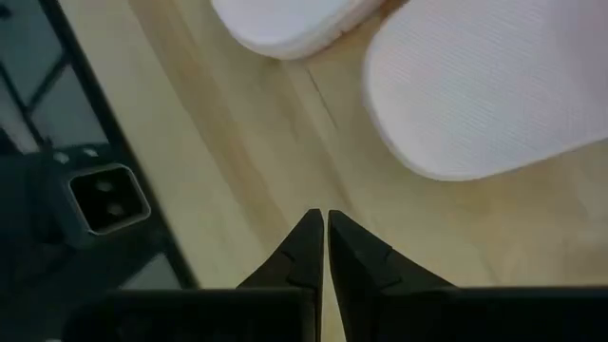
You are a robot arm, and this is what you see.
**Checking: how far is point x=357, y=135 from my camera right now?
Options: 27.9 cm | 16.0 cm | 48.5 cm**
16.0 cm

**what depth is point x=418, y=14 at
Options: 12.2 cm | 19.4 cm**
12.2 cm

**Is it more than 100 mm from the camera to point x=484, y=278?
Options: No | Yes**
Yes

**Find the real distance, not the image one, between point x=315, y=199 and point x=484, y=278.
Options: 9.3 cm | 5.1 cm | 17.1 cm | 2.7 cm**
9.3 cm

